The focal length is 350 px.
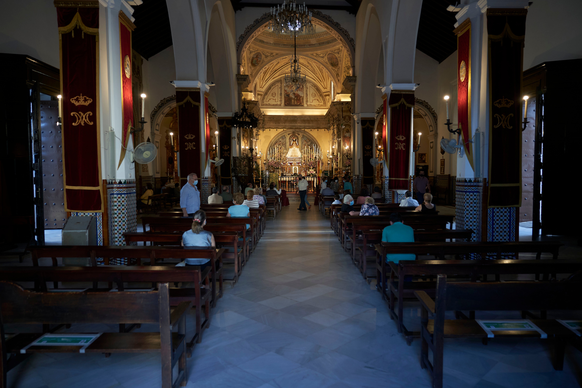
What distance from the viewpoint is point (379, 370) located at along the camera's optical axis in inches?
105

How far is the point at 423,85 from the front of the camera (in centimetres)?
1573

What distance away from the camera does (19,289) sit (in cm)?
212

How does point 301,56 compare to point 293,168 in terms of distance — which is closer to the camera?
point 301,56

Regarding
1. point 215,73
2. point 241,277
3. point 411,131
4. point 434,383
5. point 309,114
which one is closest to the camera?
point 434,383

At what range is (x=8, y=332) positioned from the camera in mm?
3307

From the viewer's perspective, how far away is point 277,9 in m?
12.3

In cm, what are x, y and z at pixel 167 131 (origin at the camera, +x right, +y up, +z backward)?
(-698, 351, -1978)

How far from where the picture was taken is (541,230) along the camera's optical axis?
8219 millimetres

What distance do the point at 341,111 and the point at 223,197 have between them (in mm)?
10784

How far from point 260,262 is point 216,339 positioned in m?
2.73

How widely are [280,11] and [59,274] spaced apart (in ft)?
34.5

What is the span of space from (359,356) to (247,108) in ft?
42.6

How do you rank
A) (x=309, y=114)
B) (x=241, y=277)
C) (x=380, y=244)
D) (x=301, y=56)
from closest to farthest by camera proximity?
1. (x=380, y=244)
2. (x=241, y=277)
3. (x=301, y=56)
4. (x=309, y=114)

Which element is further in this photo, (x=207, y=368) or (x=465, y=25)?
(x=465, y=25)

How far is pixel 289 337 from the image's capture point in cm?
319

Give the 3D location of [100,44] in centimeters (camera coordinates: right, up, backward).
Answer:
(-284, 223, -524)

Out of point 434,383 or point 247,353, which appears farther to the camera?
point 247,353

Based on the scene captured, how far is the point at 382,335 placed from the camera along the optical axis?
10.6 feet

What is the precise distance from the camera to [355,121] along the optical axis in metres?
15.3

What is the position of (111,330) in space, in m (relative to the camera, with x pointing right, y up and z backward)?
(-1.74, -1.32, -3.40)

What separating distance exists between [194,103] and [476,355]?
8.56m

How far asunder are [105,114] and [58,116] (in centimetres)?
482
